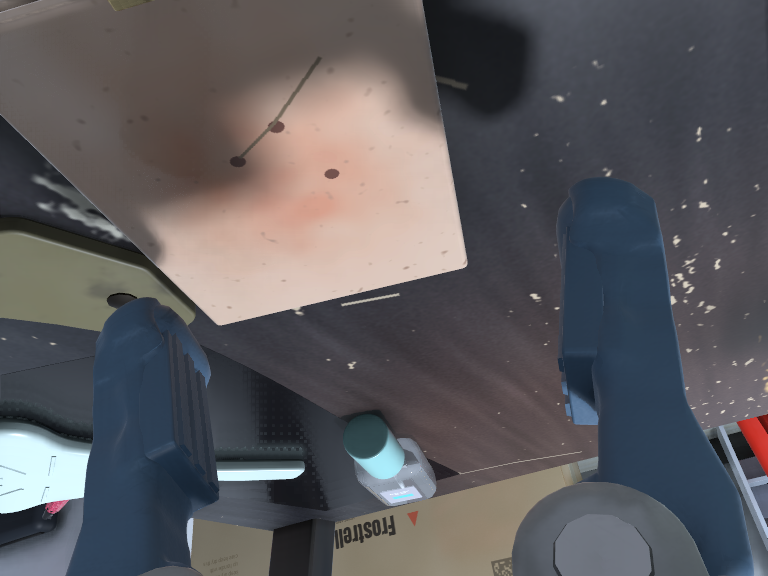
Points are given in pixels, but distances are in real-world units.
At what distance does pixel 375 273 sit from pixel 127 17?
0.09 m

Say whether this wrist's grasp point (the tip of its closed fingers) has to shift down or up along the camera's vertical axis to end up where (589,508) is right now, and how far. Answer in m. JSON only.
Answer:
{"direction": "down", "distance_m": 0.024}

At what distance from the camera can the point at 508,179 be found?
15.7 cm

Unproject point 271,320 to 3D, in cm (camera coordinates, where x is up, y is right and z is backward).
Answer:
(-1.1, -3.6, -20.1)

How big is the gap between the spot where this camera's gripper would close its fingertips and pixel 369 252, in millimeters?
31

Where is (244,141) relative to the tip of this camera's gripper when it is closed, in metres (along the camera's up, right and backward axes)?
(0.026, -0.023, 0.008)

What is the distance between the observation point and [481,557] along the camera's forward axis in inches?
51.13

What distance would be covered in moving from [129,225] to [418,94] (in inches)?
2.62

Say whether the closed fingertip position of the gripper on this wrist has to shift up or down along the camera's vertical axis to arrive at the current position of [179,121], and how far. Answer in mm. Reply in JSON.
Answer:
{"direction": "up", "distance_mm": 28}

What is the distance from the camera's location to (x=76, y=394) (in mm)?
227

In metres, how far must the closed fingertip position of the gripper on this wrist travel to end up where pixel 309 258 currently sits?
0.03

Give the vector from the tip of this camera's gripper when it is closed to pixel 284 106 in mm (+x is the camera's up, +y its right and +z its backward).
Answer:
(31, -15, 13)

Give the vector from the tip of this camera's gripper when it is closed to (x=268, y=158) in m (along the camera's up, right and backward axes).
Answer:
(0.024, -0.019, 0.003)

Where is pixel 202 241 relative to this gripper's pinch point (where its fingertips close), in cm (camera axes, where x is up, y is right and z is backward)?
(1.0, -3.8, -1.7)

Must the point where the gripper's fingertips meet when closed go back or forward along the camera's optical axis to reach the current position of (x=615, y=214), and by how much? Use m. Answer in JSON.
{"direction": "back", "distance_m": 0.023}

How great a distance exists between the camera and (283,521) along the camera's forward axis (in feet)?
1.55

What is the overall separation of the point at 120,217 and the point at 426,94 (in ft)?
0.22

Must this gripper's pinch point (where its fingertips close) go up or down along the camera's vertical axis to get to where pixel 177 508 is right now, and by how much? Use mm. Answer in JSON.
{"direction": "down", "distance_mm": 34}

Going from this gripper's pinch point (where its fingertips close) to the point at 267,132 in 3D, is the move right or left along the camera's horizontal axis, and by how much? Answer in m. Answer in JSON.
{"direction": "left", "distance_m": 0.019}

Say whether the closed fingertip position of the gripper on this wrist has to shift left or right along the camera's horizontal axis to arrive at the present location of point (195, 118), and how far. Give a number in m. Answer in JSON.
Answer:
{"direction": "left", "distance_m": 0.030}
